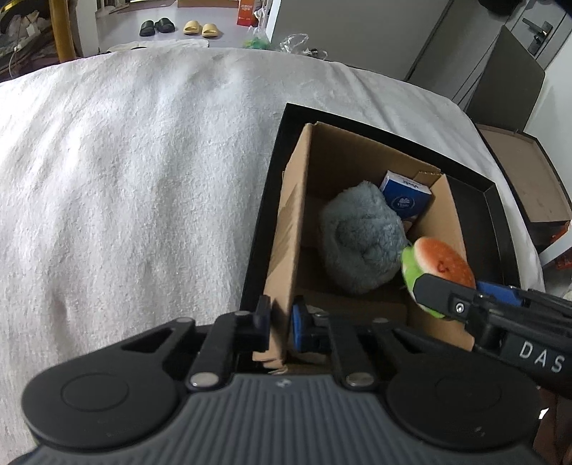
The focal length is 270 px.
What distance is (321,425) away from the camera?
0.146 feet

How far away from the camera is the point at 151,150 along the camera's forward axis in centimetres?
29.8

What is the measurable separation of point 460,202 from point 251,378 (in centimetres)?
44.8

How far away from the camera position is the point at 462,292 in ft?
0.374

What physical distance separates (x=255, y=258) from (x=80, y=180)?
9.72 inches

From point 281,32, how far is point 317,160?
4.449 ft

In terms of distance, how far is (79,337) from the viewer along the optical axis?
183mm

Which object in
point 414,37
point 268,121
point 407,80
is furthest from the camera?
point 407,80

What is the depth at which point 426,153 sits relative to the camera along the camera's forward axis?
36.7 cm

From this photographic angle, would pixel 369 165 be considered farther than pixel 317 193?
No

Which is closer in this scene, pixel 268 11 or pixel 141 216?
pixel 141 216

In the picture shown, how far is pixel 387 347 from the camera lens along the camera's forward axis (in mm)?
75

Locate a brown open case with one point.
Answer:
(526, 182)

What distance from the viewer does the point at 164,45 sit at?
1188mm

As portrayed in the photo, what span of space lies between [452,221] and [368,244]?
90mm

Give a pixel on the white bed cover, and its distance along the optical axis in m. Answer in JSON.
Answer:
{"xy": [125, 178], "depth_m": 0.271}

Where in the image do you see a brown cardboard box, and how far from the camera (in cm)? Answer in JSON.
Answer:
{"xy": [296, 200], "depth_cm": 17.8}

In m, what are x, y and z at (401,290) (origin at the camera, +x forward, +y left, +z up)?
(0.254, -0.124, -0.054)

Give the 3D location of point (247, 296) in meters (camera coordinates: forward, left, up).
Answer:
(0.214, 0.029, -0.048)

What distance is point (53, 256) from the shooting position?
208 millimetres

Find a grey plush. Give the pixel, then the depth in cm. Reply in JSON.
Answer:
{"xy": [361, 243], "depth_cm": 21.1}

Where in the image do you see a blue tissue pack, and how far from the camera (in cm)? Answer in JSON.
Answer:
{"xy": [405, 199], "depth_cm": 24.2}

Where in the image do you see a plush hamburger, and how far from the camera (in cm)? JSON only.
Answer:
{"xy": [438, 268], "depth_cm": 13.6}
